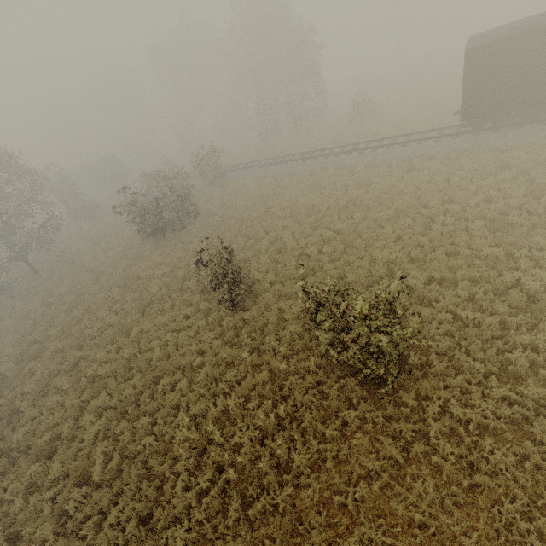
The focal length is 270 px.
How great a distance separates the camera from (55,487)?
9.30 meters

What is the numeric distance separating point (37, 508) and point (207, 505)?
641cm

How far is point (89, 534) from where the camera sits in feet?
24.8

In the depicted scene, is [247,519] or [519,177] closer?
[247,519]

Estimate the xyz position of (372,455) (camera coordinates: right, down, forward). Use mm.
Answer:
(2392, 4404, 6570)

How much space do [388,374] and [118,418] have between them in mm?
9941

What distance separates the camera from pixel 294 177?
23516 mm

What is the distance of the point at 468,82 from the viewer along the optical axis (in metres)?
15.5

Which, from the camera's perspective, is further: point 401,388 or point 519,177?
point 519,177

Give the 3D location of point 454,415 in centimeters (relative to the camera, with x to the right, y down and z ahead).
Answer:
(454, 358, 683)

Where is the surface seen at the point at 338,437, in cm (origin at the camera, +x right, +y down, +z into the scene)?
(182, 458, 762)

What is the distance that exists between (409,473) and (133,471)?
7.77 metres

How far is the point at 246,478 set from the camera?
7.61 meters

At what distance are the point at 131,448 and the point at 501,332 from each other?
1210 centimetres

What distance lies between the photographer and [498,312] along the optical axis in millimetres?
8625

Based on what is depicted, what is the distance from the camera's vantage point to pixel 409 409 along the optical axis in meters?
7.44

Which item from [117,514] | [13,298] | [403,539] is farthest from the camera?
[13,298]

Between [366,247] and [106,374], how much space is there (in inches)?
530

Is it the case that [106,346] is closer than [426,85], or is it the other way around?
[106,346]

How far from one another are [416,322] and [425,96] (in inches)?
1294

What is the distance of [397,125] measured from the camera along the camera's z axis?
79.9ft

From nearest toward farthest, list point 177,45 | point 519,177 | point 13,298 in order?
1. point 519,177
2. point 13,298
3. point 177,45
